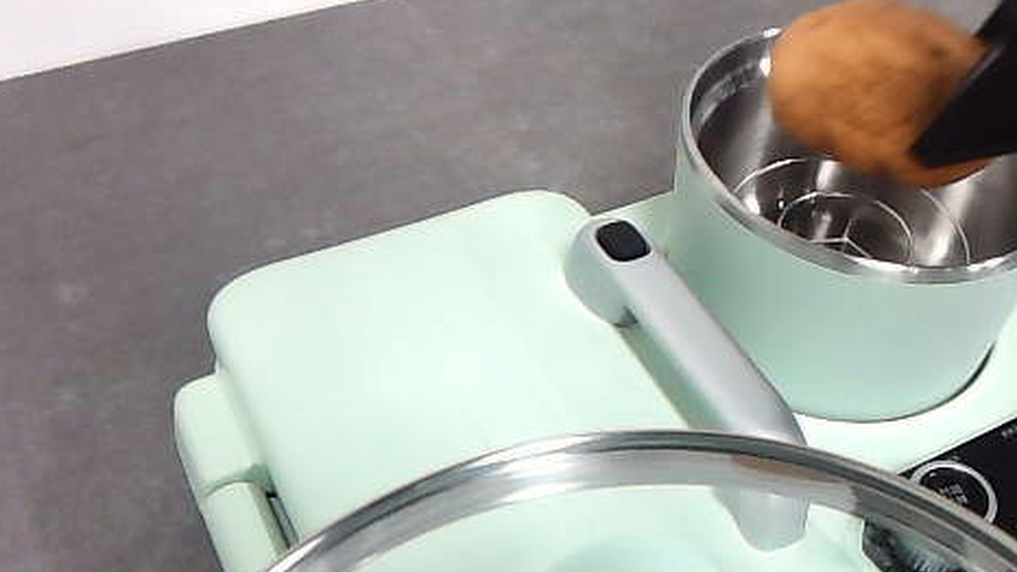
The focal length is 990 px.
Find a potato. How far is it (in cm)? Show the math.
Pixel: (863, 84)
Opposite edges: (771, 91), (950, 91)
Apparent size = 950 - 771 = 179 px
Actual size: about 6.8 cm
Depth = focal length * actual size / apparent size = 990 * 6.8 / 179 = 37.6 cm
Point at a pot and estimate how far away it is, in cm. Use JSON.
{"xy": [836, 298], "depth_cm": 36.1}
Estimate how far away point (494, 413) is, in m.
0.36
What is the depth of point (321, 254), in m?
0.40
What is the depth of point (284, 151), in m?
0.57
